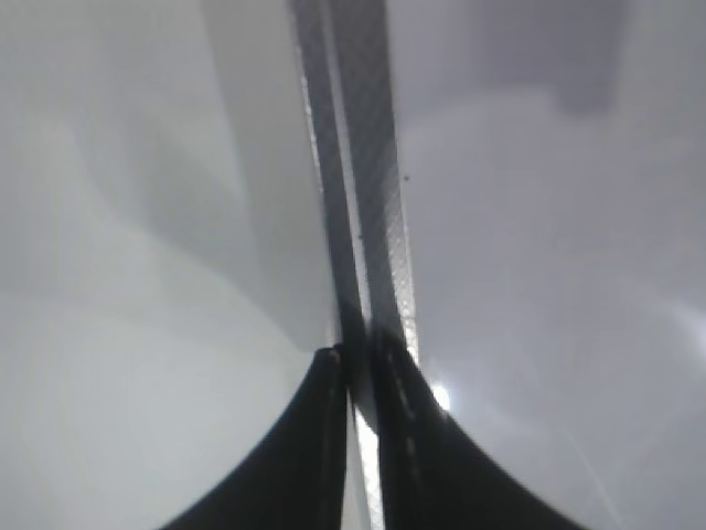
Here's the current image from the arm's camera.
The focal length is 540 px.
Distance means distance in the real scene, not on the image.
**Determine the distance from the point at (439, 456) to the point at (4, 399). Reply in plain English.**
Between the point at (439, 456) and the point at (4, 399), the distance is 14.7 cm.

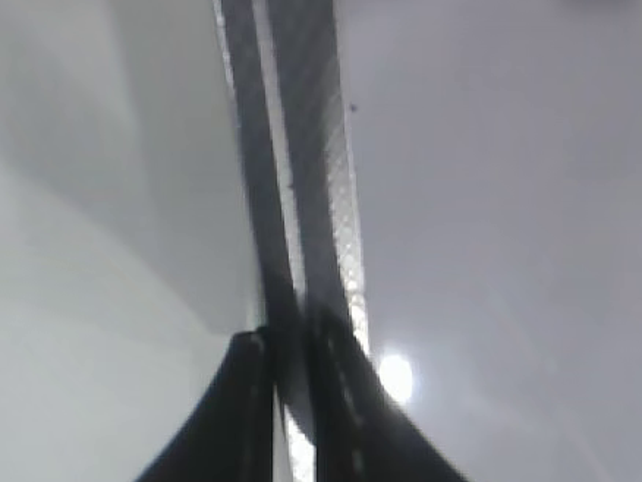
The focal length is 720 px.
**Determine the distance from the point at (172, 340) to the point at (488, 264). Reply in plain English.**
Between the point at (172, 340) and the point at (488, 264), the distance is 7.3 cm.

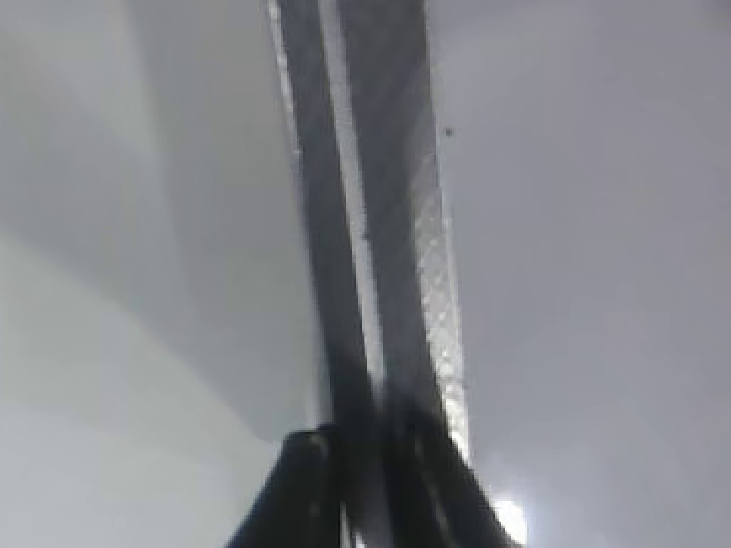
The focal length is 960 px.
**Determine the distance from the point at (234, 236) to the point at (458, 521). Reply in plain English.**
Between the point at (234, 236) and the point at (458, 521), the distance is 7.0 cm.

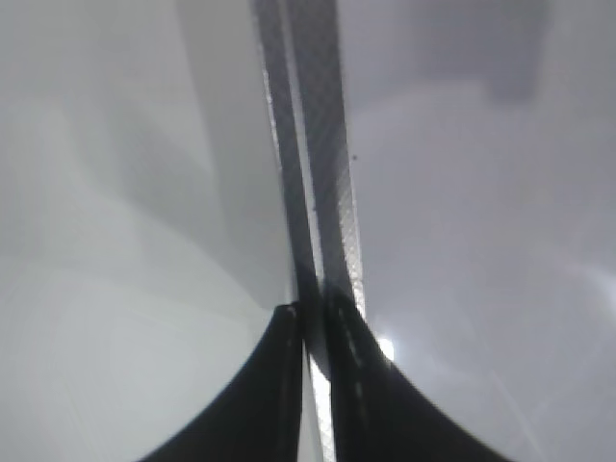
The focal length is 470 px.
**Determine the distance from the point at (56, 158) to the point at (406, 300). Reply in plain English.**
Between the point at (56, 158) and the point at (406, 300), the distance is 11.9 cm.

